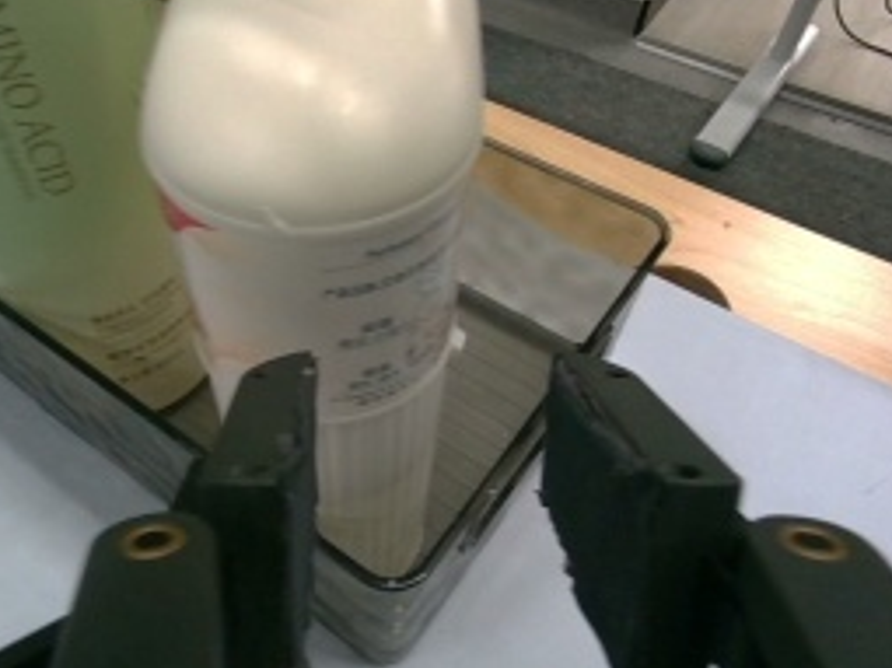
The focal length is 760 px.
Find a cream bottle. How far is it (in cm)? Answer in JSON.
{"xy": [327, 215], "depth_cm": 10.8}
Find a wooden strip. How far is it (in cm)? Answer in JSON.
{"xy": [851, 327], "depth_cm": 33.7}
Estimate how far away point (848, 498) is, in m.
0.269
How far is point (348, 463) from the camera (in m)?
0.165
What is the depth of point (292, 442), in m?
0.080
